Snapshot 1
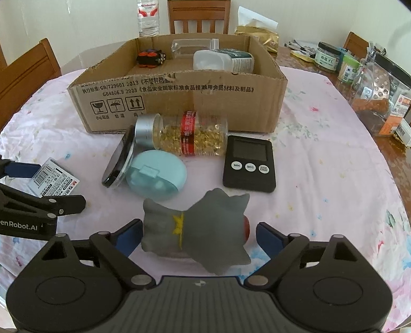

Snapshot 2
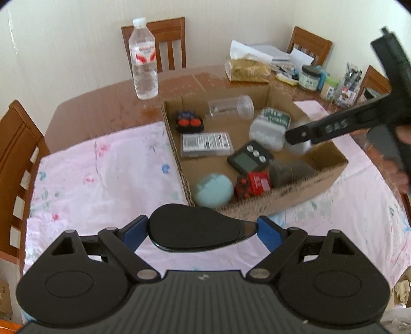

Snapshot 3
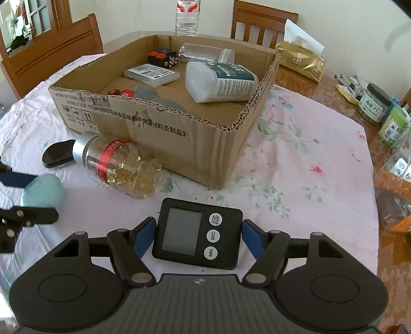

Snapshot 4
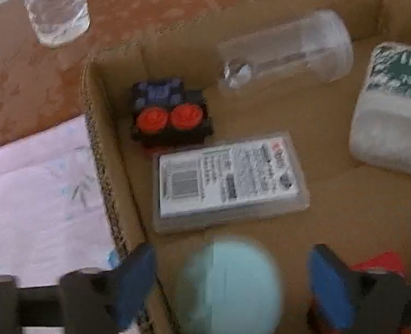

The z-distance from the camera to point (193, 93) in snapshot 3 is 23.8 cm.
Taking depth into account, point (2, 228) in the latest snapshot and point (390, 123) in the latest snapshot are 25.9 cm apart.
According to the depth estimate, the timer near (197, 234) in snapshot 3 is 13.0 cm from the camera.
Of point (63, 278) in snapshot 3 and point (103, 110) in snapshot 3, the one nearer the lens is point (63, 278) in snapshot 3.
